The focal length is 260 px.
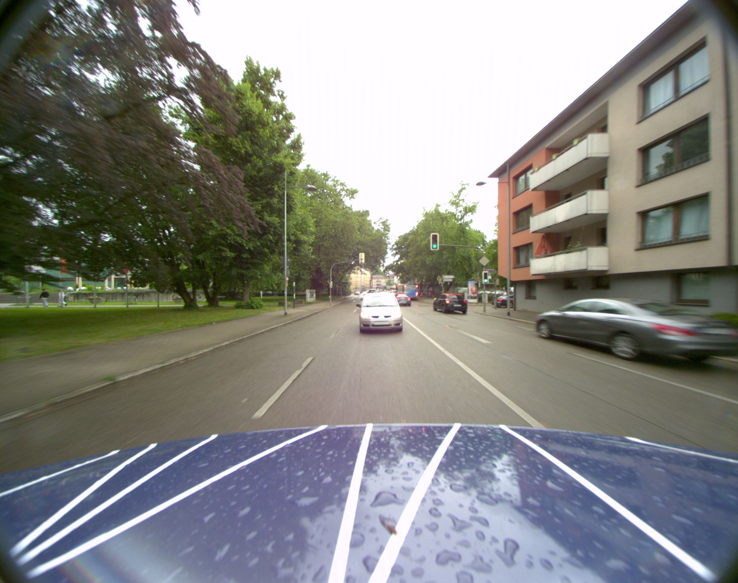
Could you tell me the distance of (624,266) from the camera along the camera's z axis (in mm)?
11915

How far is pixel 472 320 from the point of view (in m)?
15.2

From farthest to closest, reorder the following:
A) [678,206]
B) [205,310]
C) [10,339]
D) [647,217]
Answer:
[205,310] → [647,217] → [678,206] → [10,339]

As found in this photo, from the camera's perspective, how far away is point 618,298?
1262cm

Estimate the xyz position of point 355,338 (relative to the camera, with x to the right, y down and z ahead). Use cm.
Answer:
(-55, 161, 957)

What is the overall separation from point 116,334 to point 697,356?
16.0 metres

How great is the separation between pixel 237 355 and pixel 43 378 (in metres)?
3.55

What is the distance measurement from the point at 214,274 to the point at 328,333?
18.0 meters

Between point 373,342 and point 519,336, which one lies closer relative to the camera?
point 373,342

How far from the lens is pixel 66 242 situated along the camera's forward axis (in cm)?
942

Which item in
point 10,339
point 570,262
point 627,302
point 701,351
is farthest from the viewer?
point 570,262

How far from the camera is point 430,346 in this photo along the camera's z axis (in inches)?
305

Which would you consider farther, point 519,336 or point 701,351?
point 519,336

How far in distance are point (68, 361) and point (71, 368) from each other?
3.02ft

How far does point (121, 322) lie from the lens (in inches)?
519

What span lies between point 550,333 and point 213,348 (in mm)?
10756

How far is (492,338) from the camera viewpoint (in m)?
9.24

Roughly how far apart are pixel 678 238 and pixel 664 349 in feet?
28.7

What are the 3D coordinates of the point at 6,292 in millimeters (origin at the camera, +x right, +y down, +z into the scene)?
(-10222, -57, 7289)

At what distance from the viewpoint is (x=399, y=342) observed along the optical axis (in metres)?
8.41

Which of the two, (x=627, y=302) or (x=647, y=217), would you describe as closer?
(x=647, y=217)

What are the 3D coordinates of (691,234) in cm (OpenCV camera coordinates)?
(1217, -225, 983)

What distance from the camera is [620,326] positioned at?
605 centimetres
